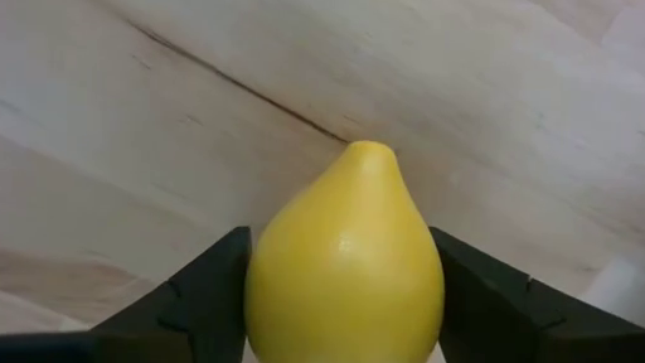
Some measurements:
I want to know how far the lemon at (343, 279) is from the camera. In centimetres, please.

Its depth is about 8.0 centimetres.

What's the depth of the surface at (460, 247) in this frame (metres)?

It's about 0.094 metres away.

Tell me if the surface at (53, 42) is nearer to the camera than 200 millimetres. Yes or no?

yes

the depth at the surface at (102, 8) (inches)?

The surface at (102, 8) sits about 3.7 inches away.

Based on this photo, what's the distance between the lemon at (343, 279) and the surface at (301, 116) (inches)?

Close to 1.8 inches.

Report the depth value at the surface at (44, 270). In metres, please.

Around 0.114 metres.

